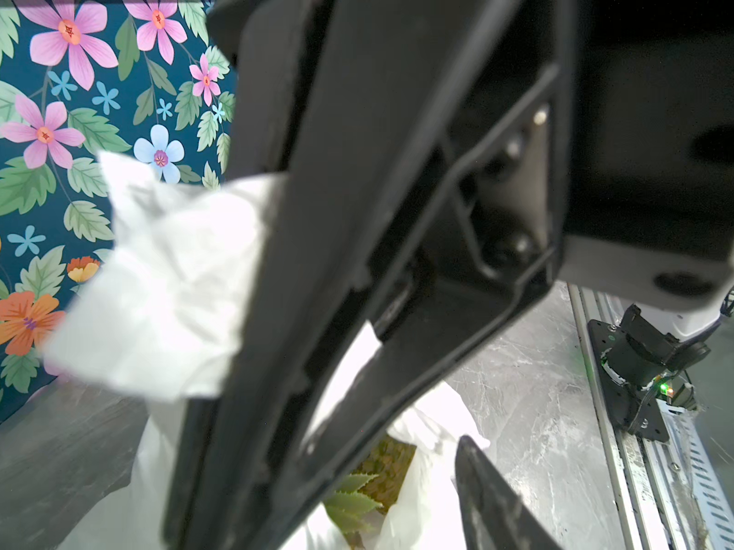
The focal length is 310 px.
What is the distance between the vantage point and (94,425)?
1.259 feet

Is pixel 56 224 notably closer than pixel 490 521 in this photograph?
No

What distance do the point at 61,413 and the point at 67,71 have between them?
384 millimetres

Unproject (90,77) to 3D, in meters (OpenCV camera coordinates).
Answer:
(-0.332, -0.223, 0.376)

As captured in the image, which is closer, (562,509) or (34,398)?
(562,509)

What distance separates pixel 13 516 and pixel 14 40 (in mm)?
448

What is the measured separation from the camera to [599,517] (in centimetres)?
35.7

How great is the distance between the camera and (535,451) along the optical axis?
405mm

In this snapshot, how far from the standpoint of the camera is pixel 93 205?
1.369ft

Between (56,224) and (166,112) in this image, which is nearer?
(56,224)

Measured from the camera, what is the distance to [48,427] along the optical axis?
0.377m

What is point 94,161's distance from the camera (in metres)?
0.405

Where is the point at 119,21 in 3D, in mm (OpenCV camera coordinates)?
(-307, -296, 388)

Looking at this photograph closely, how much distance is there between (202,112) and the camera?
53.2 centimetres

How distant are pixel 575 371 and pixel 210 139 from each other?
738mm

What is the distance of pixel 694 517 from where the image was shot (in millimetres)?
362

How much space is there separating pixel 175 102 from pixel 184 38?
0.086 metres
